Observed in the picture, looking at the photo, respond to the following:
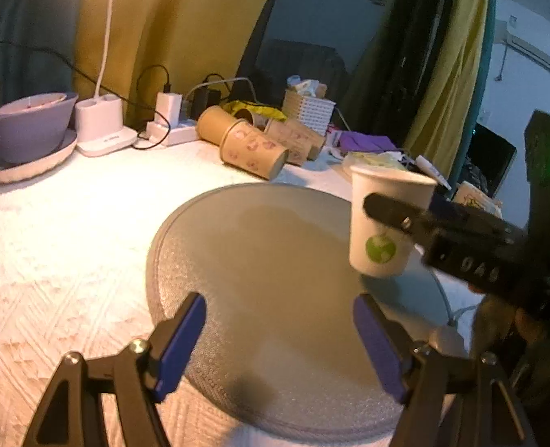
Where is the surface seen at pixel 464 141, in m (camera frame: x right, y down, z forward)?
(0.971, -0.437, 0.964)

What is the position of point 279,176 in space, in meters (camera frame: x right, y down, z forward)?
(0.006, -0.073, 0.388)

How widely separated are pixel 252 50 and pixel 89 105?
390 mm

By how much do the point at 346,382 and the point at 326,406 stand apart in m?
0.024

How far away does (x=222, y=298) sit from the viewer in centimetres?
17.5

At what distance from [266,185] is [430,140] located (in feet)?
3.561

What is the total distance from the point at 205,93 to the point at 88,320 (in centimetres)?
43.7

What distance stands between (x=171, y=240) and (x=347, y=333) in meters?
0.168

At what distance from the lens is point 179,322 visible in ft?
0.283

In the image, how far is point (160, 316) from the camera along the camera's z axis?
147 mm

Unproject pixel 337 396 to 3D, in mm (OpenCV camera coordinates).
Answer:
(41, 112, 130)

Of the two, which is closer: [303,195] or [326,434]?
[326,434]

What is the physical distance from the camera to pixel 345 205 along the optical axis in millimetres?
362

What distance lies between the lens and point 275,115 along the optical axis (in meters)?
0.533

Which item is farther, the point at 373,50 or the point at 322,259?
the point at 373,50

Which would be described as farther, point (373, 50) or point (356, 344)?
point (373, 50)

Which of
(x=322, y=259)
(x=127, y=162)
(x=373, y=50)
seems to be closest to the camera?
(x=322, y=259)

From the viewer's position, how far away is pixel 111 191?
24.4 centimetres

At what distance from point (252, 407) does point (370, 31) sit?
1303mm

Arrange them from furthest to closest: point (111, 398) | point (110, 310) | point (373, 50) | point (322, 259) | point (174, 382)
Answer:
1. point (373, 50)
2. point (322, 259)
3. point (110, 310)
4. point (111, 398)
5. point (174, 382)

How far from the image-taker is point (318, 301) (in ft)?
0.647

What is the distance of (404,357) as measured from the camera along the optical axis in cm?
6.6

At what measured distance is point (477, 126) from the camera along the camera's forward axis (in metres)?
1.405
